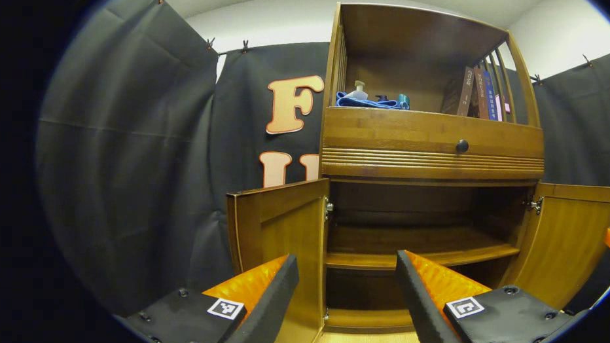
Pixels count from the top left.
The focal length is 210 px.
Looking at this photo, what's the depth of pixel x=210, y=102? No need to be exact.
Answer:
About 101 cm
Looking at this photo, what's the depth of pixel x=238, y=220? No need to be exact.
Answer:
About 16 cm
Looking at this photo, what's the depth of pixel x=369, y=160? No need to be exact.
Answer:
About 38 cm
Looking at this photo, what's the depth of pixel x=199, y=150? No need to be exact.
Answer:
About 95 cm
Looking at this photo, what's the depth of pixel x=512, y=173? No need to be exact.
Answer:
About 29 cm
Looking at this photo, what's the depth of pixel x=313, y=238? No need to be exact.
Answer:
About 38 cm
